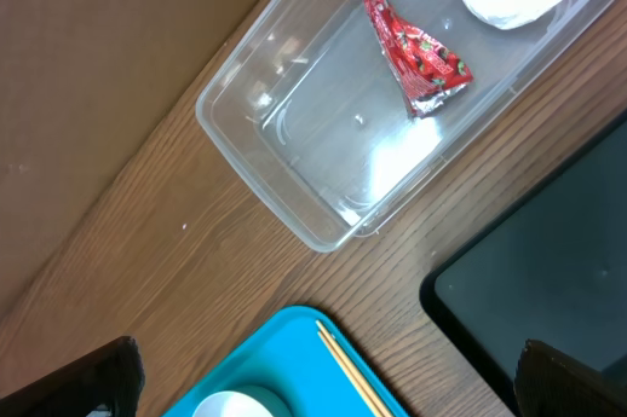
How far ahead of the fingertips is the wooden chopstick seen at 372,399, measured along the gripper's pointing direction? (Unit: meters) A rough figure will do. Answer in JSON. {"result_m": 0.21}
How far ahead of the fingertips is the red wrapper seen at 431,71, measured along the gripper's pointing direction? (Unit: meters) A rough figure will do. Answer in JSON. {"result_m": 0.31}
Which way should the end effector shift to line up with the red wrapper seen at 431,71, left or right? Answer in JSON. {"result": "right"}
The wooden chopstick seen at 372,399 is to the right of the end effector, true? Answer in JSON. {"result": true}
